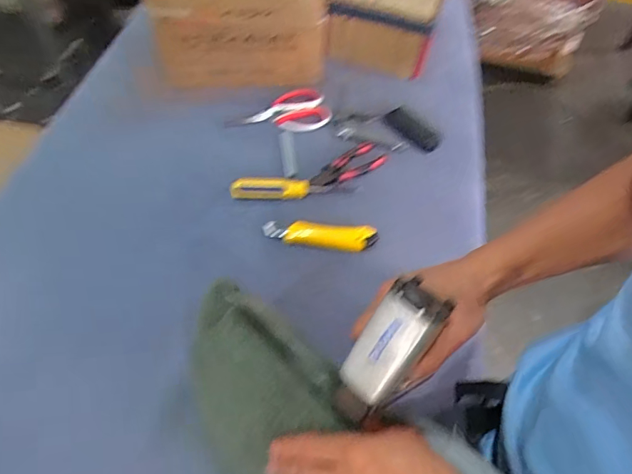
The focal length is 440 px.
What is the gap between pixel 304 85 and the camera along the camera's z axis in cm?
83.9

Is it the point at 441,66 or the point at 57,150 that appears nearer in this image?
the point at 57,150

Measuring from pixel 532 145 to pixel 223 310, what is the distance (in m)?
1.83

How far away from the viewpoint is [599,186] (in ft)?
1.26

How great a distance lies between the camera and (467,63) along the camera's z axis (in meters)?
1.06

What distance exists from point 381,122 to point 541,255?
1.629 feet

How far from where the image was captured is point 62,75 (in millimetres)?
2091

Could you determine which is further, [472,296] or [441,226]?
[441,226]

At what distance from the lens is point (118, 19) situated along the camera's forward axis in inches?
79.17

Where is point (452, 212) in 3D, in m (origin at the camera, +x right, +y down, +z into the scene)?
(0.237, -0.042, 0.763)

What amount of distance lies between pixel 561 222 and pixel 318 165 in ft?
1.48

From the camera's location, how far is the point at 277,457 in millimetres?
380

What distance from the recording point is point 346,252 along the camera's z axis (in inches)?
26.12

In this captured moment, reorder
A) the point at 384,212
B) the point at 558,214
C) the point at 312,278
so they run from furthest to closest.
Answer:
1. the point at 384,212
2. the point at 312,278
3. the point at 558,214

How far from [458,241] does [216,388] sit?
1.586ft

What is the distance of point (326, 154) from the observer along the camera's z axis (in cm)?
77.5

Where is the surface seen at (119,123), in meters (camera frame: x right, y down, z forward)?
(-0.324, -0.187, 0.726)

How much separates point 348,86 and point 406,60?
117 millimetres

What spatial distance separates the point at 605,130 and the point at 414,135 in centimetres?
162.7

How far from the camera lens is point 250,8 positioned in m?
0.69

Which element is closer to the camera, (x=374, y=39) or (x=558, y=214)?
(x=558, y=214)

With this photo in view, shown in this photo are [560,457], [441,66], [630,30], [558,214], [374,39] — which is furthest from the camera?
[630,30]

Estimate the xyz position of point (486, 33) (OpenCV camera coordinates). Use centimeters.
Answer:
(68.8, -82.5, 178.0)
